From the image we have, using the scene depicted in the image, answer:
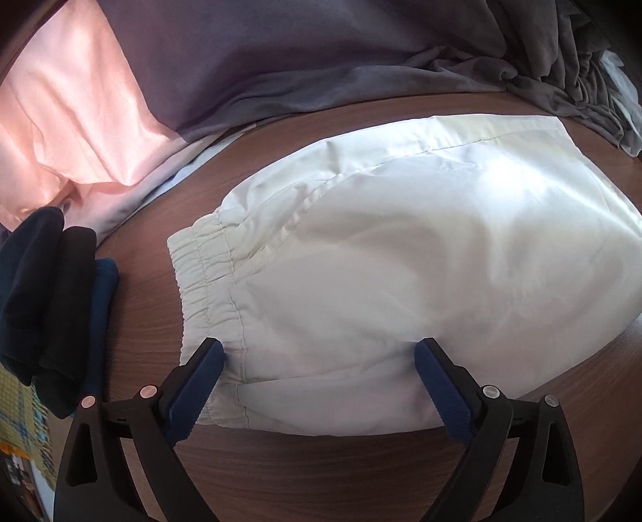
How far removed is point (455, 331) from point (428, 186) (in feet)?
0.26

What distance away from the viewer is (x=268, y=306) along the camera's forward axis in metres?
0.12

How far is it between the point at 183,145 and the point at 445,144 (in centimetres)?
32.6

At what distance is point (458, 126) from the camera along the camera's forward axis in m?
0.15

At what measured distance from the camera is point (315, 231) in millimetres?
133

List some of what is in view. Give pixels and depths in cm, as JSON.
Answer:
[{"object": "wood table", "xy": [361, 474], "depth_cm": 9.3}]

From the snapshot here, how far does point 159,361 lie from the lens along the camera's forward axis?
6.34 inches

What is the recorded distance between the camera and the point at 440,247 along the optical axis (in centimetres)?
11.2

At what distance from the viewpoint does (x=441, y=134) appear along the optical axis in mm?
152

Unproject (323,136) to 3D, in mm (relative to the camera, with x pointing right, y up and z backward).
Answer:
(5, 143, -230)

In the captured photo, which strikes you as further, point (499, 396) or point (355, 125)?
point (355, 125)

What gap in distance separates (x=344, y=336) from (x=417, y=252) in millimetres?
55

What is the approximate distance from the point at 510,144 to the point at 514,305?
151mm

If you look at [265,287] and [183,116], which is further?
[183,116]

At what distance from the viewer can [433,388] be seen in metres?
0.08

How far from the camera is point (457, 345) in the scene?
0.321ft

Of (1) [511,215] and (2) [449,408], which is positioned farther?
(1) [511,215]

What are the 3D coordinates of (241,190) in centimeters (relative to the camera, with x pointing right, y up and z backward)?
(-5.1, 5.4, -15.1)
